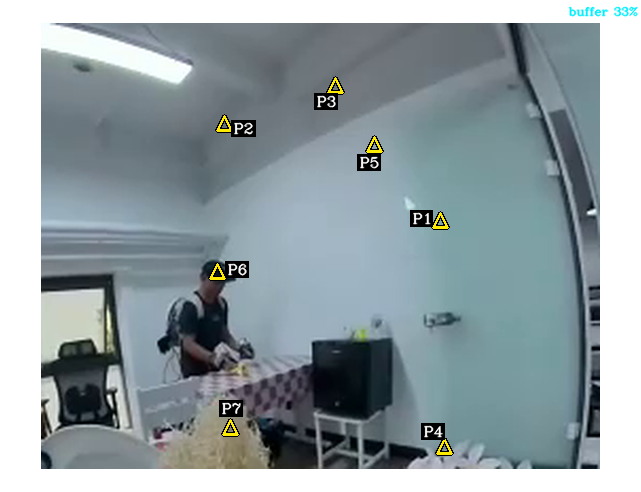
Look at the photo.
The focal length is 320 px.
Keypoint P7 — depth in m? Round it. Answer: 0.1 metres.
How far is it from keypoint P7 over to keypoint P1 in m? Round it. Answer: 2.2 metres.
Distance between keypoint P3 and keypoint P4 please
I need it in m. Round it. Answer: 2.8 metres.
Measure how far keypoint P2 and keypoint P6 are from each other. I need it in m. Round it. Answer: 2.0 metres.
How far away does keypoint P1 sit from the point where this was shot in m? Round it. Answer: 2.1 metres.
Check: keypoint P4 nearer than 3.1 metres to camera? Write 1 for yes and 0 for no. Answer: 1
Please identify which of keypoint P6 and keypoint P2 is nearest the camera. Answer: Keypoint P6.
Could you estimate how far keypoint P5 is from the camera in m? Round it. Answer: 2.5 metres.
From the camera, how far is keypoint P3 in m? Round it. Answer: 2.7 metres.
